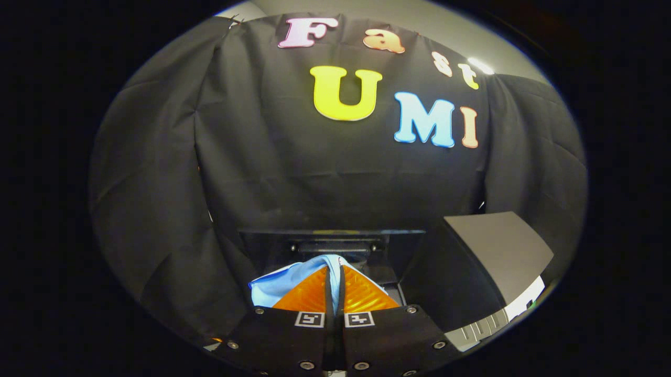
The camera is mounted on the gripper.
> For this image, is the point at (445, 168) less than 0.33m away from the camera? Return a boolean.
false
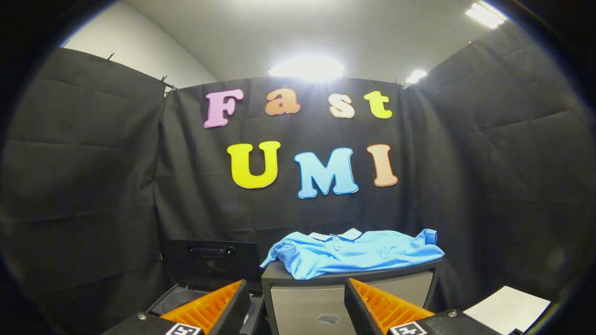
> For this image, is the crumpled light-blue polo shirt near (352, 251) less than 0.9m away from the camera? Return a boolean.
true
